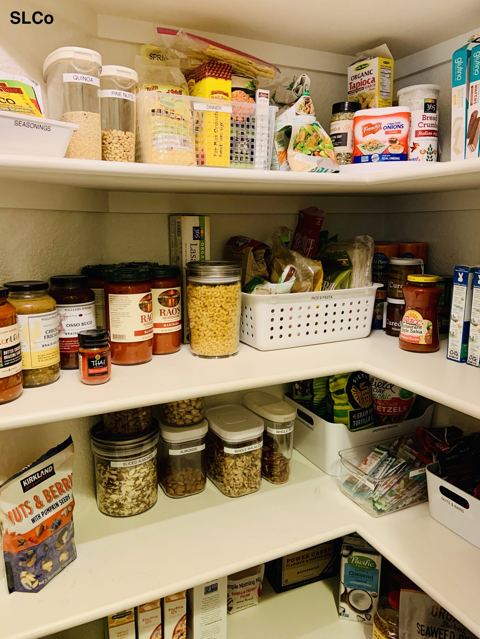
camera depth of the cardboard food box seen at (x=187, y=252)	1.33m.
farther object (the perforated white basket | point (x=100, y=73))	The perforated white basket.
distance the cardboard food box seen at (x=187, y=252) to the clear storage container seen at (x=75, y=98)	0.40m.
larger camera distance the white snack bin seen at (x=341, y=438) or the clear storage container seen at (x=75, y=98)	The white snack bin.
